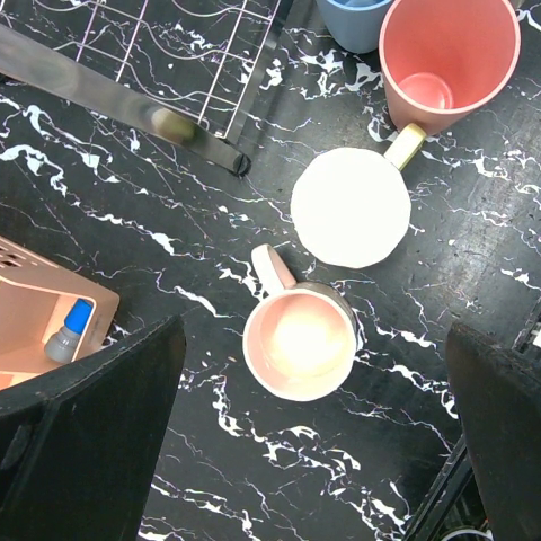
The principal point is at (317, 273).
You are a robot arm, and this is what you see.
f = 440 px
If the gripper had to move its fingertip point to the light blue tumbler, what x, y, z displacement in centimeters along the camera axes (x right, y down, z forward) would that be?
(2.8, -20.4, 17.4)
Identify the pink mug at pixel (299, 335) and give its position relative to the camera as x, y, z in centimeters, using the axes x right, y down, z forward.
(-1.7, 5.9, 42.7)
